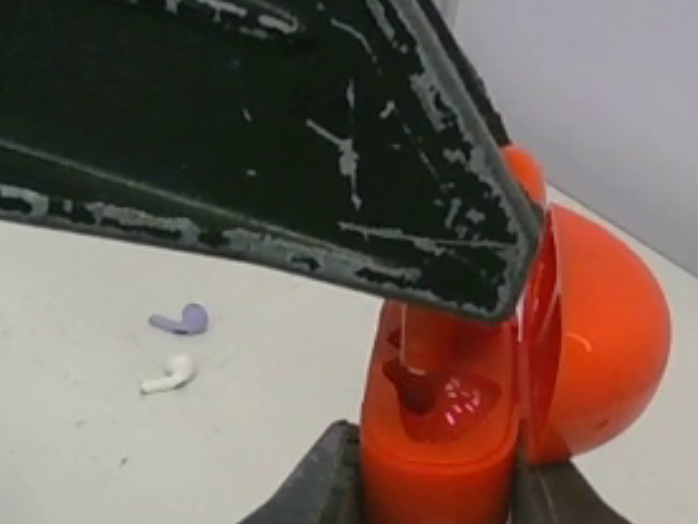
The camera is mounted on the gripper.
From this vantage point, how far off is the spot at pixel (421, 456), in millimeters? 117 millimeters.
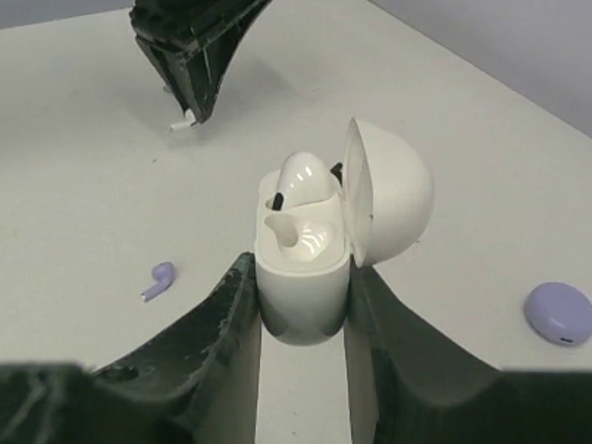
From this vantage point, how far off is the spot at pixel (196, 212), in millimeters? 461 millimeters.
